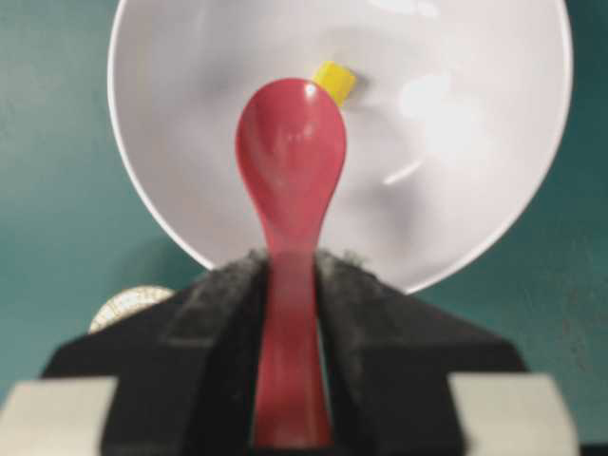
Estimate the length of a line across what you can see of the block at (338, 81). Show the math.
Real span ≈ 1.5 cm
Endpoints: (322, 65), (350, 93)
Apparent span = √((350 - 322)² + (93 - 65)²) = 40 px
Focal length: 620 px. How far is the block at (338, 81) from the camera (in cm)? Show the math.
Distance = focal length × real span / apparent span = 620 × 1.5 / 40 = 23.2 cm
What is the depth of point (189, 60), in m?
0.228
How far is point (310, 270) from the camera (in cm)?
16.2
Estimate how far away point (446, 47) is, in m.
0.232
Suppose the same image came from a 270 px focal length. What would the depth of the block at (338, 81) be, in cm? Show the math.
Distance = focal length × real span / apparent span = 270 × 1.5 / 40 = 10.1 cm
